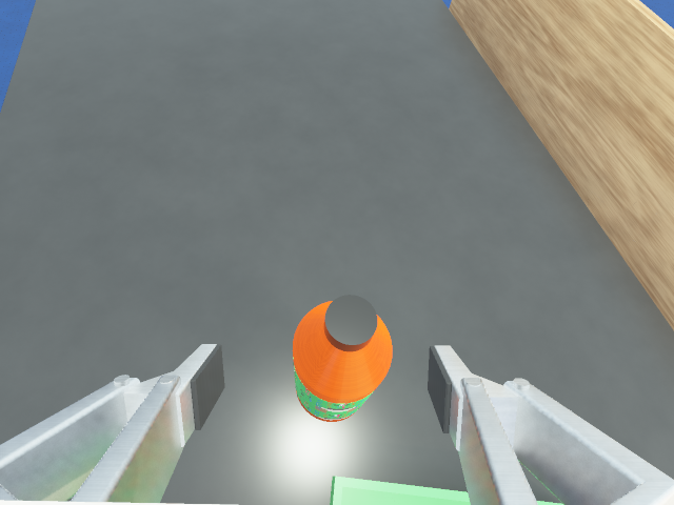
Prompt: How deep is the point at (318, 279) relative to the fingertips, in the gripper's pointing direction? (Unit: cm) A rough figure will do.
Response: 26

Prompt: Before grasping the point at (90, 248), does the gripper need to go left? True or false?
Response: true

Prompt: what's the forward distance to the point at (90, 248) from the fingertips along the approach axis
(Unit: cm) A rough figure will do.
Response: 25

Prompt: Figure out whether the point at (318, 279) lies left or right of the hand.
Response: left

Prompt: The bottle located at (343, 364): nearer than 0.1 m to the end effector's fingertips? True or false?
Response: true

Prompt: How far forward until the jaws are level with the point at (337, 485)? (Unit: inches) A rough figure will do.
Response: 4

